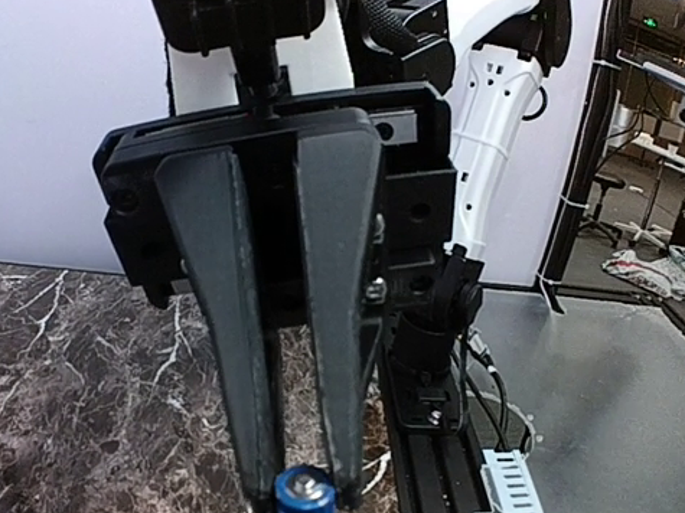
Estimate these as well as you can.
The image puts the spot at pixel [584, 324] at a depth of 0.663 meters.
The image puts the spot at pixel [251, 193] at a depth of 0.126 meters.
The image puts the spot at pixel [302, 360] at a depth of 0.510 meters.
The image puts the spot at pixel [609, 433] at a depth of 0.457 meters.
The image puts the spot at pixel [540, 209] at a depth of 0.687 meters.
